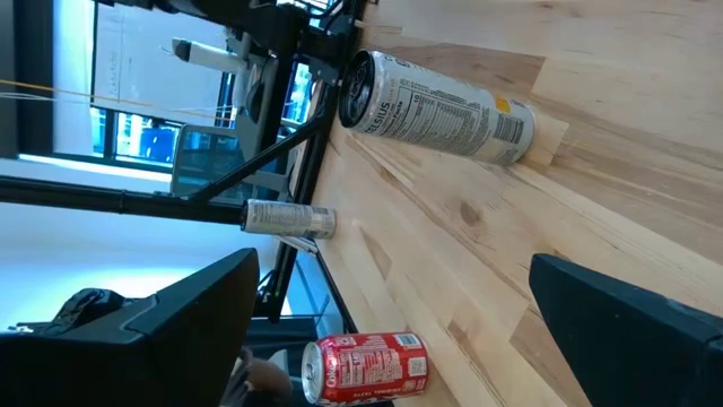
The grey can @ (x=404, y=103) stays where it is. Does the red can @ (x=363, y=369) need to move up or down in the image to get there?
up
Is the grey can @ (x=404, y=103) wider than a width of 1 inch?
yes
